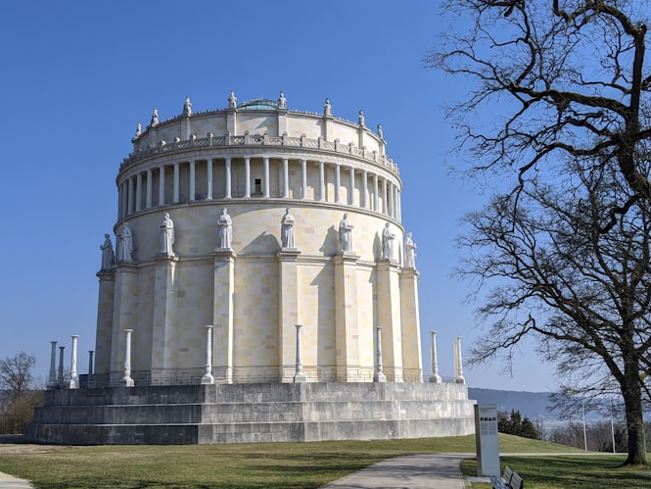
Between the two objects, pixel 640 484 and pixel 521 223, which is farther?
pixel 521 223

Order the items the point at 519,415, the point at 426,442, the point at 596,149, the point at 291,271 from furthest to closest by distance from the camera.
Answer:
1. the point at 519,415
2. the point at 291,271
3. the point at 426,442
4. the point at 596,149

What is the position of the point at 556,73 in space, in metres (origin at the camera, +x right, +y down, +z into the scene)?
(5.22, -3.87, 15.81)

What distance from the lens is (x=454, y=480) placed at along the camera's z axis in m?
19.3

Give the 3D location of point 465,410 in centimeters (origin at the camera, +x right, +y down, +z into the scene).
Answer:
(979, 1158, 4846)

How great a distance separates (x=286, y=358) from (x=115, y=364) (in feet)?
41.7

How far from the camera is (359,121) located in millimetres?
58155

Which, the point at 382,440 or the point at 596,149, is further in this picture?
the point at 382,440

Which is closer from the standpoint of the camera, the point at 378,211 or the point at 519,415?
the point at 378,211

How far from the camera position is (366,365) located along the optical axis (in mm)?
50157

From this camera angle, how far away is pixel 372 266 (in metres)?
53.3

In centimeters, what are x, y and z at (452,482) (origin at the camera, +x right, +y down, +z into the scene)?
(348, 651, 1890)

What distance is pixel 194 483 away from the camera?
19021 millimetres

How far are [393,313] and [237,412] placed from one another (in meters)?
18.4

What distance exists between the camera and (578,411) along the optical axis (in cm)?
2227

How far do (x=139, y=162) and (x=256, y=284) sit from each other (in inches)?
573

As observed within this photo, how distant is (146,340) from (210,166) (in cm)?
1351

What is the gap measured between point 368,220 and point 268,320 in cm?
1193

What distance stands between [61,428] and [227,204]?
1881 centimetres

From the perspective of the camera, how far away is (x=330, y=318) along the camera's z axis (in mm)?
49537

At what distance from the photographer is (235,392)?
38619 mm

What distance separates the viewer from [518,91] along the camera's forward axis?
16.1 metres

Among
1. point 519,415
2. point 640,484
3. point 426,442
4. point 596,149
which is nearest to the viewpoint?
point 596,149
